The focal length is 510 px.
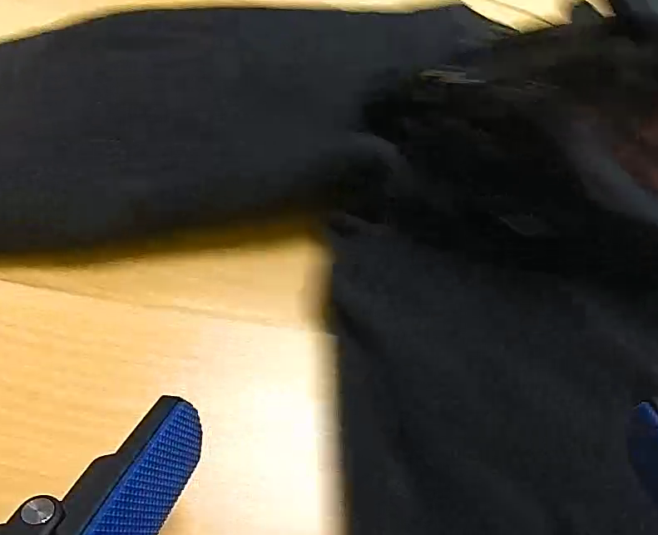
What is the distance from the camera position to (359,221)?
0.220 m

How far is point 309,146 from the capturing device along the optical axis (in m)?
0.235

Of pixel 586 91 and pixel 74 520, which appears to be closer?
pixel 74 520

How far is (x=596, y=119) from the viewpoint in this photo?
188mm

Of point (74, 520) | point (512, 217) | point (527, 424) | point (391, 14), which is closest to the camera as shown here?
point (74, 520)

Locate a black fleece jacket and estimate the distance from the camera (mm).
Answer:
[565,371], 189 mm

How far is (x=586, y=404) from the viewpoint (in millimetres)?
181

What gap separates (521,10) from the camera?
0.461 m

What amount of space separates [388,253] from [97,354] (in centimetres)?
12.1

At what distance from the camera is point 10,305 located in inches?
6.68

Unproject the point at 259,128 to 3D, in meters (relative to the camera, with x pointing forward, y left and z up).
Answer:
(0.236, 0.034, 0.064)

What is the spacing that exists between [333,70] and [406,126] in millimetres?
72

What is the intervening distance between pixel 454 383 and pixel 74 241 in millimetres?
153

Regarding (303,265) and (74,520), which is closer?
(74,520)

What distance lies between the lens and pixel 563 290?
214 mm

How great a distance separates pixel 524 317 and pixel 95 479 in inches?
6.78

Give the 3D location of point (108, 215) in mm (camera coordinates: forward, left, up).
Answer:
(193, 89, 20)

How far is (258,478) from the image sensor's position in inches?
6.14
